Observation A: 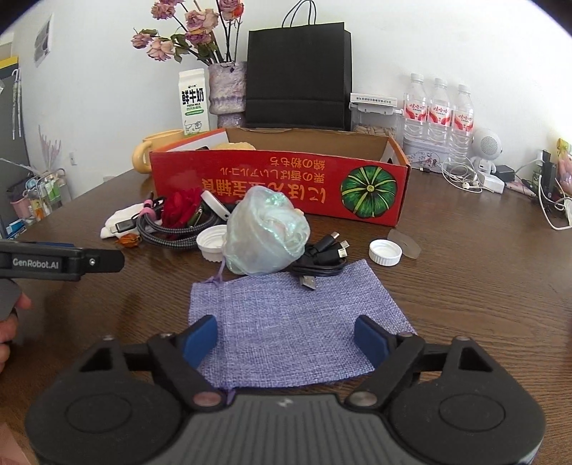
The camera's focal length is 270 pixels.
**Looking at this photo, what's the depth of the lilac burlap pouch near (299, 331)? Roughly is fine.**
About 16 cm.

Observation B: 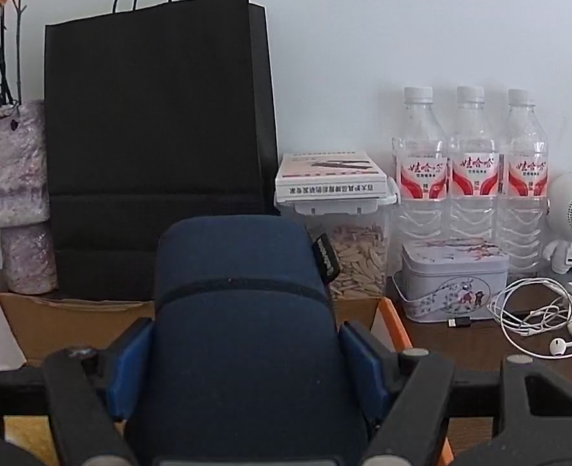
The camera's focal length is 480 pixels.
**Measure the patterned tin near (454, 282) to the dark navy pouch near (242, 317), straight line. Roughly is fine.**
They're about 36 cm apart.

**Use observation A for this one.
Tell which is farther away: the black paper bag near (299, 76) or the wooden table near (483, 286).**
Farther: the black paper bag

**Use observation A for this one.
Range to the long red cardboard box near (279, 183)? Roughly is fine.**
Looks like 29 cm.

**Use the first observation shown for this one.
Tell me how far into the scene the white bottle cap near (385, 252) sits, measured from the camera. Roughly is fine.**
About 22 cm from the camera.

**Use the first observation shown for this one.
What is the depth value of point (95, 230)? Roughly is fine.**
The camera is 29 cm from point (95, 230).

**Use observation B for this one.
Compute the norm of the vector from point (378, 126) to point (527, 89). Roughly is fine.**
Looks like 20 cm.

